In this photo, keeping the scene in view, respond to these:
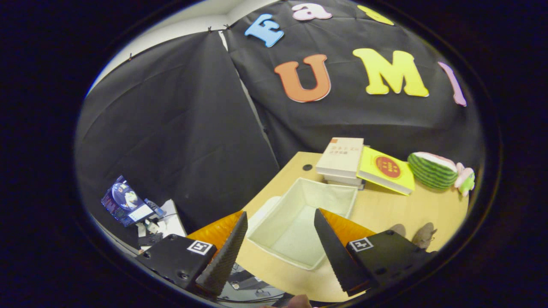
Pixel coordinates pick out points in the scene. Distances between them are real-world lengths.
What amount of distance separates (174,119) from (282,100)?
2.144ft

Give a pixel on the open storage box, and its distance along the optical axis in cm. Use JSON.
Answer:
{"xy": [299, 223], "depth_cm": 42.2}

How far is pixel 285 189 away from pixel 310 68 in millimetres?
690

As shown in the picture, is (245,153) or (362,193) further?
(245,153)

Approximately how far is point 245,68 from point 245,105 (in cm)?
30.3

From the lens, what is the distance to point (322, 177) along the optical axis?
1.971 feet

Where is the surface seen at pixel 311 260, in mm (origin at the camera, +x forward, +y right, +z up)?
(290, 91, -330)

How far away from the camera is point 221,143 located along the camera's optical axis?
838 millimetres

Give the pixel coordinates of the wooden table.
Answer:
(428, 205)

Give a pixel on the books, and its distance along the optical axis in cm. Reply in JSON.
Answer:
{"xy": [343, 156], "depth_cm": 51.4}

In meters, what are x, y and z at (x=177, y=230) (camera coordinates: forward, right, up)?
(0.487, -0.531, -0.424)

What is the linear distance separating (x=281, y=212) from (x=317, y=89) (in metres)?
0.663

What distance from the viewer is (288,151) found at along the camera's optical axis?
3.322 feet

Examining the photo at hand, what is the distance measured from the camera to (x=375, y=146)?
0.622m

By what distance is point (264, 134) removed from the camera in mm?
1042

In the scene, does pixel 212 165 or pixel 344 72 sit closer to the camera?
pixel 344 72

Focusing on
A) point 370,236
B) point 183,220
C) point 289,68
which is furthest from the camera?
point 183,220

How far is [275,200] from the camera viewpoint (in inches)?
21.44

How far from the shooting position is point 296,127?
0.846 metres

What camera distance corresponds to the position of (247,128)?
0.925 metres
